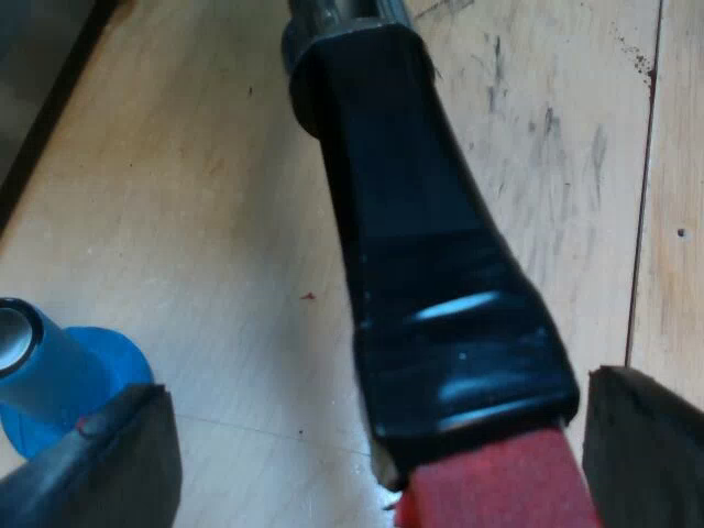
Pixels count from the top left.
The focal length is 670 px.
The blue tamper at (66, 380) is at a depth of 7.8 inches.
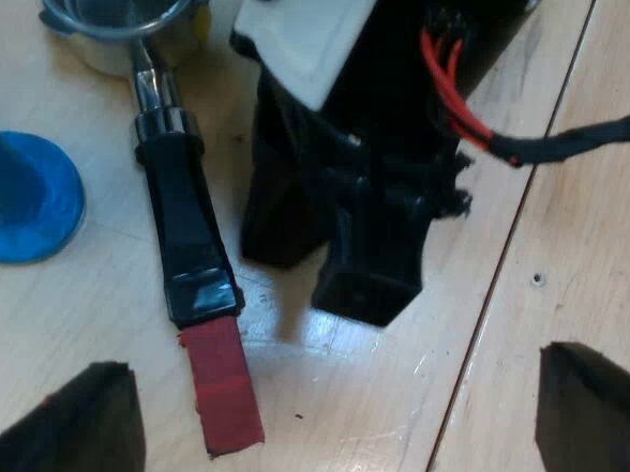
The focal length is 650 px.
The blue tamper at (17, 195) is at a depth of 8.8 inches.
